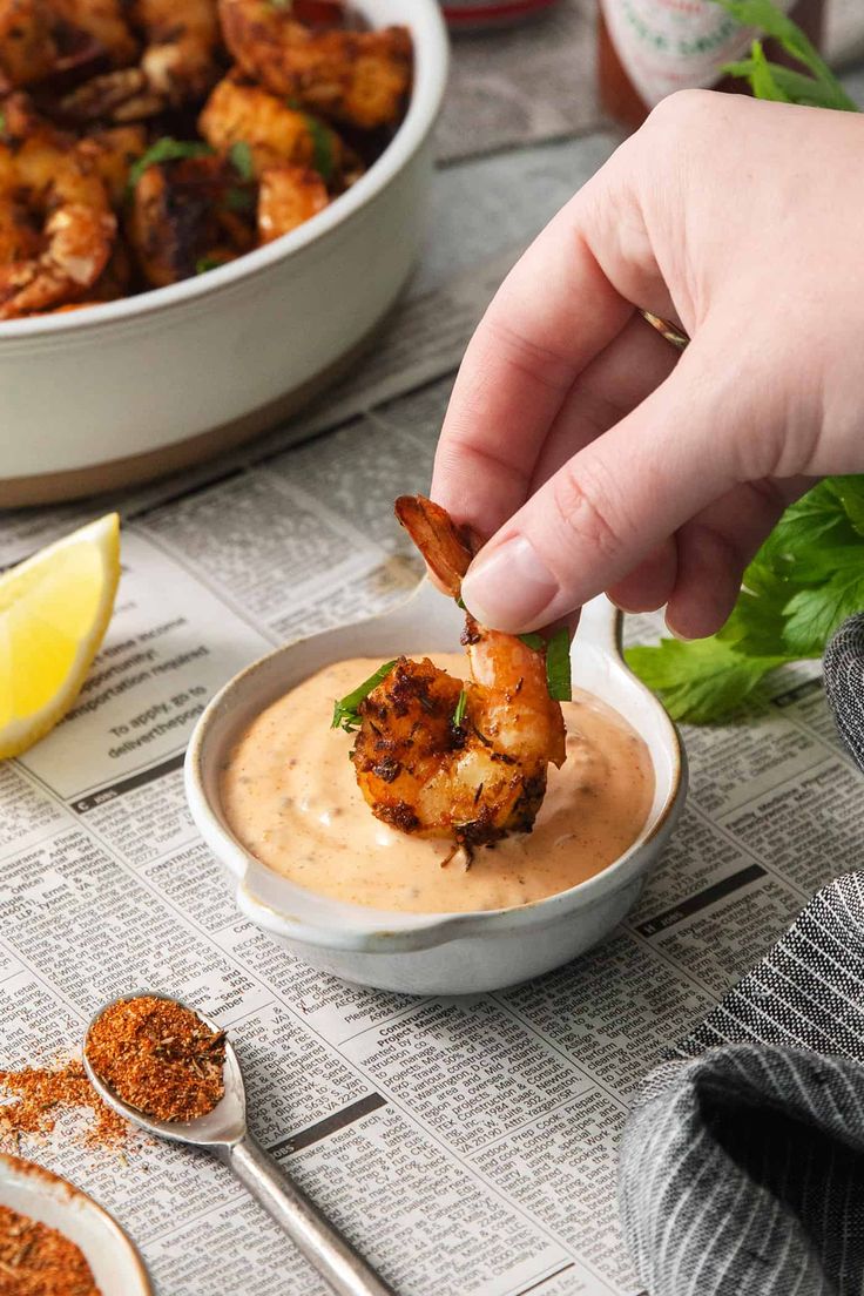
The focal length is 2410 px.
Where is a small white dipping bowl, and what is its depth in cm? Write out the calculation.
Position in the image: (434, 936)
Endpoints: (193, 811), (672, 831)
Size in pixels = √((672 - 193)² + (831 - 811)²) = 479 px
Real size ≈ 9.3 cm
Distance = focal length × real size / size in pixels = 2410 × 9.3 / 479 = 46.8 cm
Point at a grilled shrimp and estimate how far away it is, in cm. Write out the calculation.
Position in the image: (473, 744)
Endpoints: (441, 508), (467, 848)
Size in pixels = √((467 - 441)² + (848 - 508)²) = 341 px
Real size ≈ 6.8 cm
Distance = focal length × real size / size in pixels = 2410 × 6.8 / 341 = 48.1 cm
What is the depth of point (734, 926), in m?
0.51
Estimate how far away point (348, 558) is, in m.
0.63
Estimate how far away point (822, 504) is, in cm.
53.6
